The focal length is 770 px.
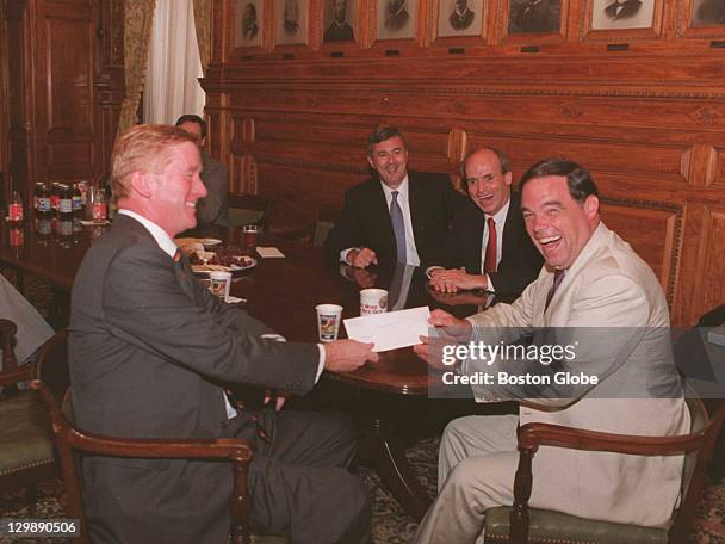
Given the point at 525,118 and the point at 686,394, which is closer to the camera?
the point at 686,394

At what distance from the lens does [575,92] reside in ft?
14.9

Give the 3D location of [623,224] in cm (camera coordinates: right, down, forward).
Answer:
(151, -27, 447)

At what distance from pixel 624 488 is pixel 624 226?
8.82 ft

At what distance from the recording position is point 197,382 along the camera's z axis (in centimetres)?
196

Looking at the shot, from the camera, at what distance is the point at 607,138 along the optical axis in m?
4.48

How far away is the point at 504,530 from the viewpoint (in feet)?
6.63

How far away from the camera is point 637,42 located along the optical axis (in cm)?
430

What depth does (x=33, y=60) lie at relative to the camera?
833cm

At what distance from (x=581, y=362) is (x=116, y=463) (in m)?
1.20

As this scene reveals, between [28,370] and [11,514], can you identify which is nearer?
[28,370]

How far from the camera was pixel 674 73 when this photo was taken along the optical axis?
416 cm

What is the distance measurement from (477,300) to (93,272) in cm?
165

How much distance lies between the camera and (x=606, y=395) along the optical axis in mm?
2064

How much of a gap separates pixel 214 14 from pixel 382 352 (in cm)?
552

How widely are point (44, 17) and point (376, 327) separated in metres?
7.36

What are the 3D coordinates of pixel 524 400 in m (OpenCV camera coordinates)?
(0.45, 0.36, 2.17)

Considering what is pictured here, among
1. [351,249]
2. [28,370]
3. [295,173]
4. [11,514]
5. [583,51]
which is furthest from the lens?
[295,173]

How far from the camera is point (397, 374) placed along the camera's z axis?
2195 mm

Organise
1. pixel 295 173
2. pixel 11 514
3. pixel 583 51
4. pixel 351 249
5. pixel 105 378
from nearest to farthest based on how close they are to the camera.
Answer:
1. pixel 105 378
2. pixel 11 514
3. pixel 351 249
4. pixel 583 51
5. pixel 295 173

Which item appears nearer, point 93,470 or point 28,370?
point 93,470

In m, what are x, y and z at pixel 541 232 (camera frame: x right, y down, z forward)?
(0.53, -0.12, 2.28)

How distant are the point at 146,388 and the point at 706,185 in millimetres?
3330
